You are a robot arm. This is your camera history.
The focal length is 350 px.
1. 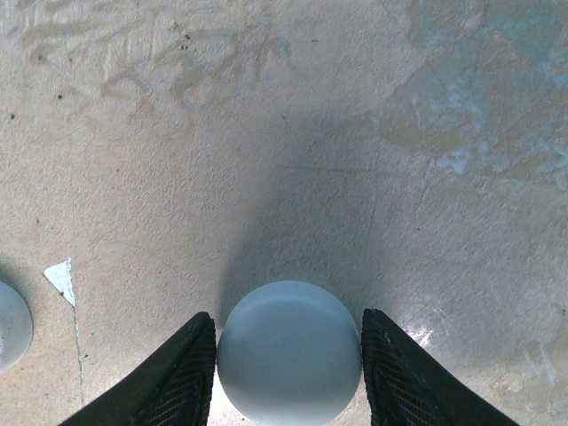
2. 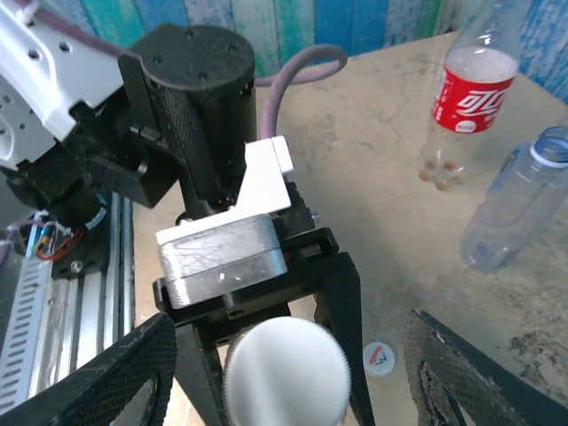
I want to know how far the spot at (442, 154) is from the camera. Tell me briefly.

Somewhere near 17 inches.

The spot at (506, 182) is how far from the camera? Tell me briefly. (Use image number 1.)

Close to 4 inches.

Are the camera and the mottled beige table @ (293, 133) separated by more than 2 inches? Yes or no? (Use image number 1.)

yes

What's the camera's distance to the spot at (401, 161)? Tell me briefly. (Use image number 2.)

Looks like 20 inches.

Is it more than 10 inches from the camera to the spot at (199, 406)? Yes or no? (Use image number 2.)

no

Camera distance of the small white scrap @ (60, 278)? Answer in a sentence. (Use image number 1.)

It's about 4 inches away.

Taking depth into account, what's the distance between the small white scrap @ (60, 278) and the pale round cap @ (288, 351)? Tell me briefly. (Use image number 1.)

Around 3 inches, point to point.

